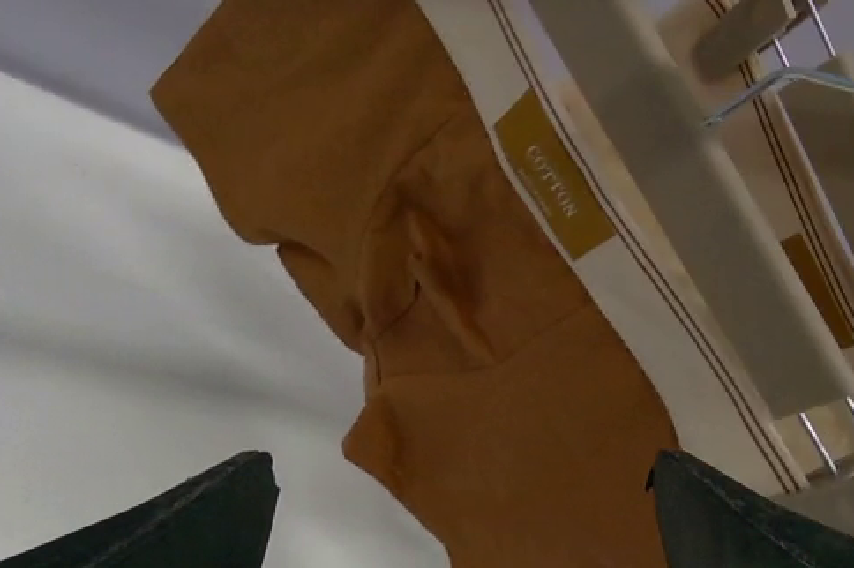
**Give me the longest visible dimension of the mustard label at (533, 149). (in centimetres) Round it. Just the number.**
6

